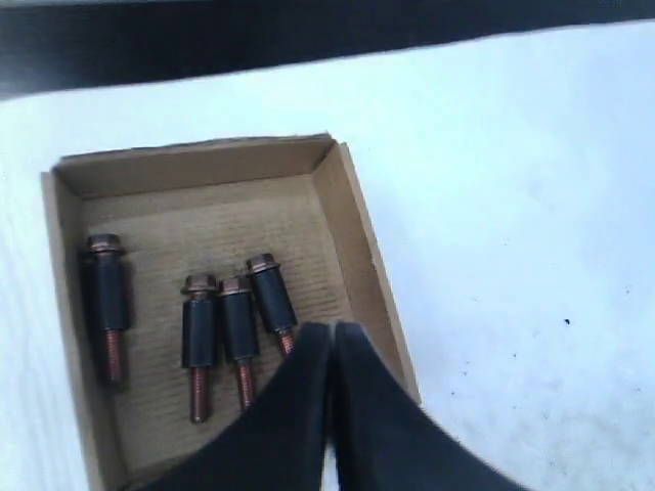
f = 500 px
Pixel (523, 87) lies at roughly 0.422 m from the camera.
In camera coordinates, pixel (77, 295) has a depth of 0.253 m.
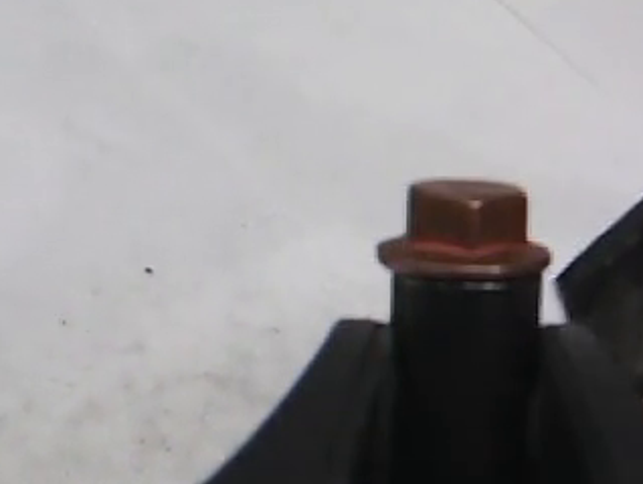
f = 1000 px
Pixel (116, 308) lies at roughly 0.479 m from the camera.
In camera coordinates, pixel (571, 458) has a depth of 0.092 m.
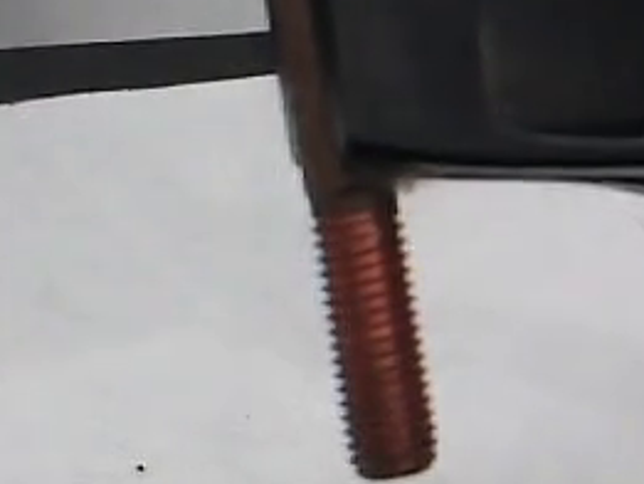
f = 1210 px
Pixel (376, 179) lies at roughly 0.116 m from the camera.
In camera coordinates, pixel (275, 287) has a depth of 0.619 m.
